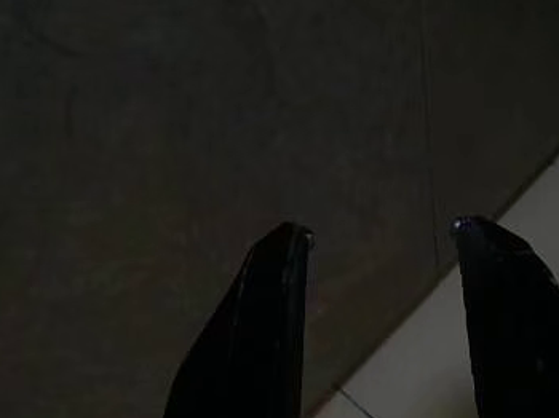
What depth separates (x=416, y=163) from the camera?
0.702 meters

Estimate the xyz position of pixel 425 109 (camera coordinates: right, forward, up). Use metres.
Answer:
(0.150, 0.654, 0.104)

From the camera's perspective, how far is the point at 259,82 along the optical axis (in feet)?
1.554

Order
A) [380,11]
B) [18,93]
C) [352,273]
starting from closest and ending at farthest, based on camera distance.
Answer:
1. [18,93]
2. [380,11]
3. [352,273]

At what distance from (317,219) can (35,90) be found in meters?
0.320

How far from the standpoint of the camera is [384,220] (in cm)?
71.8

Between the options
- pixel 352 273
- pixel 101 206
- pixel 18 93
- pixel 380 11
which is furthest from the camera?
pixel 352 273

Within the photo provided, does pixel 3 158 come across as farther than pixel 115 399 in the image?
No

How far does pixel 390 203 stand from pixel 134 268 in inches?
12.53

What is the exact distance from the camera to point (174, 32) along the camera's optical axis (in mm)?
401

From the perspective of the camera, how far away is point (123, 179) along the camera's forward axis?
1.435 ft

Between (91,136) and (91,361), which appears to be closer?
(91,136)

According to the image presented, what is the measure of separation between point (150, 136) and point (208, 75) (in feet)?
0.183

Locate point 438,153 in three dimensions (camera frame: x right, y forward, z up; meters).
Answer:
(0.181, 0.726, 0.064)

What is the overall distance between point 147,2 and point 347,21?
0.184 meters

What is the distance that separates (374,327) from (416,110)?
0.329 metres

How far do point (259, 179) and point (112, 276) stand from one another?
5.38 inches

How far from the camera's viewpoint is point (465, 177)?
2.665 ft

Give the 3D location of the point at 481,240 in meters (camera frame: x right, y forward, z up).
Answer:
(0.030, 0.096, -0.005)

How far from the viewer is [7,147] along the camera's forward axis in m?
0.368

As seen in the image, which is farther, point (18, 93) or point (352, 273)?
point (352, 273)

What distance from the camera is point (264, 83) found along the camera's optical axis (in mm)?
476

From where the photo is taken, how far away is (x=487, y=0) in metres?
0.626
